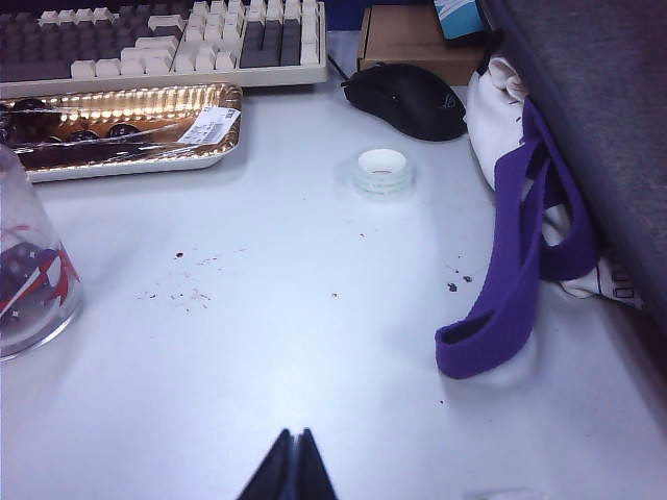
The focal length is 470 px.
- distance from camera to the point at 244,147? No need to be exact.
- 40 cm.
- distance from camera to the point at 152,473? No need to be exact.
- 21 cm.
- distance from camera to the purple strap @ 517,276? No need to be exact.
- 23 cm.
